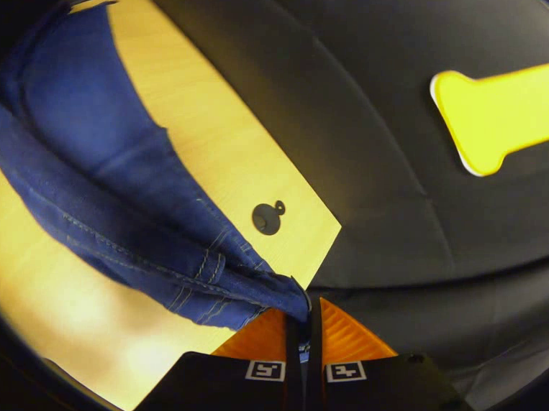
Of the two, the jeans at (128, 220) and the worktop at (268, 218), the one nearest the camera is the jeans.
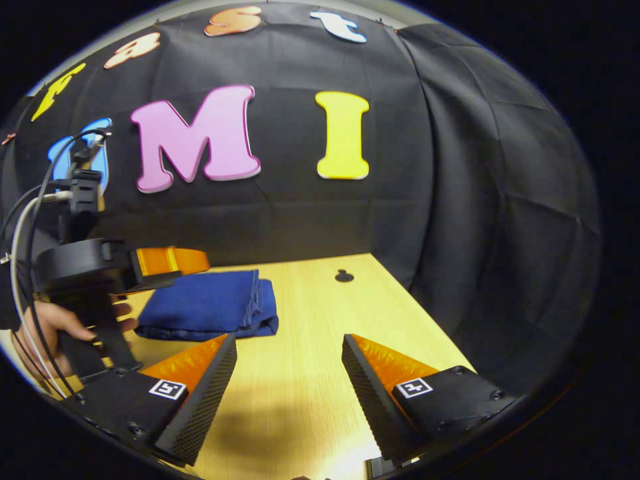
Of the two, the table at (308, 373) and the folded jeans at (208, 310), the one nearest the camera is the table.
